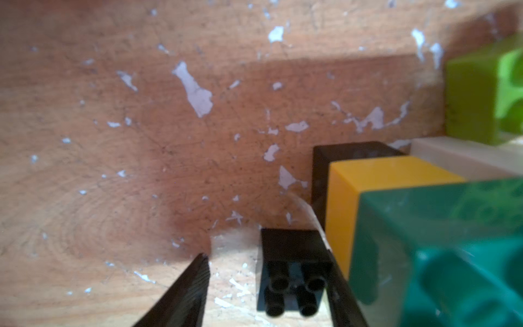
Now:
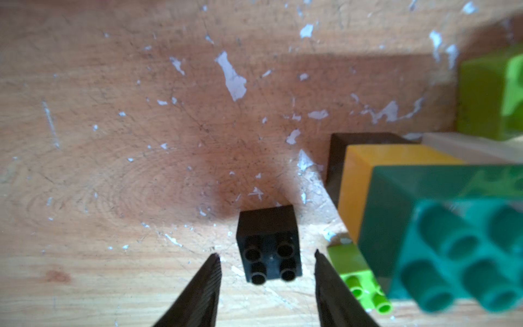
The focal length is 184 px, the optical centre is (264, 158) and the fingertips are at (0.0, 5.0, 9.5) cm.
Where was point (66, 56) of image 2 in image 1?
out of view
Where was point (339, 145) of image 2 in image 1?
[322, 161]
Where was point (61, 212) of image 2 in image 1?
[4, 259]
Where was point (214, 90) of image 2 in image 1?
[175, 106]
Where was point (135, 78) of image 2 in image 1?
[77, 98]
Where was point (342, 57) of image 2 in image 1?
[319, 62]
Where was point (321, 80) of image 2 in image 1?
[297, 89]
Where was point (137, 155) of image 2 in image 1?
[90, 186]
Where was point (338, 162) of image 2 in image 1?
[323, 177]
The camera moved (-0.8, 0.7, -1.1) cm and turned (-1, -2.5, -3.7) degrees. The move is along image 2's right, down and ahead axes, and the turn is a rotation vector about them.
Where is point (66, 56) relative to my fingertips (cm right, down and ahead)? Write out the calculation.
Same point in image 1: out of view, so can't triangulate
Depth ≈ 8.1 cm
Right of the camera ≈ -8.8 cm
Down from the camera ≈ -4.2 cm
Offset = (right, down, depth) − fingertips = (-8.8, -4.2, 8.1) − (0.0, 5.0, 9.5) = (-8.8, -9.2, -1.4) cm
Between the fingers? no
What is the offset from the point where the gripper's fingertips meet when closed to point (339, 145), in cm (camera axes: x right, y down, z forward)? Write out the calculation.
Same point in image 1: (322, 161)
Lens distortion: small
With the camera's turn undone = (322, 161) rotated by (1, 2.5, 3.7) degrees = (331, 162)
Shift in y = 162 − 145 = 17 px
Pixels from centre = 162 − 158 = 4 px
Depth = (focal length × move down − pixels from centre × move ahead) ÷ shift = (184 × 0.7 − 4 × (-1.1)) ÷ 17 = (128.8 − (-4.4)) ÷ 17 = 133.2 ÷ 17 = 7.8 cm
Right of the camera = (x − centre x) × depth ÷ focal length = (339 − 264) × 7.8 ÷ 184 = 3.2 cm
Down from the camera = (y − centre y) × depth ÷ focal length = (145 − 158) × 7.8 ÷ 184 = -0.6 cm
Offset = (right, down, depth) − fingertips = (3.2, -0.6, 7.8) − (0.0, 5.0, 9.5) = (3.2, -5.6, -1.7) cm
Between the fingers? no
